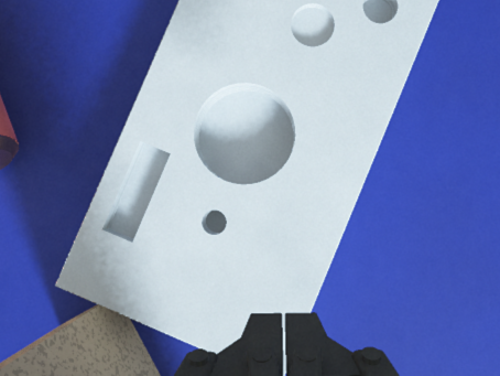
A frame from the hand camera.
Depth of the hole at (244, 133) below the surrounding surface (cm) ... 1.5
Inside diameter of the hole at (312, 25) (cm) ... 2.1
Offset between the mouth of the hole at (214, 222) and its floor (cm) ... 1.2
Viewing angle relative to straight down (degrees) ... 3
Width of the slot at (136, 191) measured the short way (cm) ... 1.6
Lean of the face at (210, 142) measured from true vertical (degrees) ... 90
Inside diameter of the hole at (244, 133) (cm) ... 4.8
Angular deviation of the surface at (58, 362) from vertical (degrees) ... 0
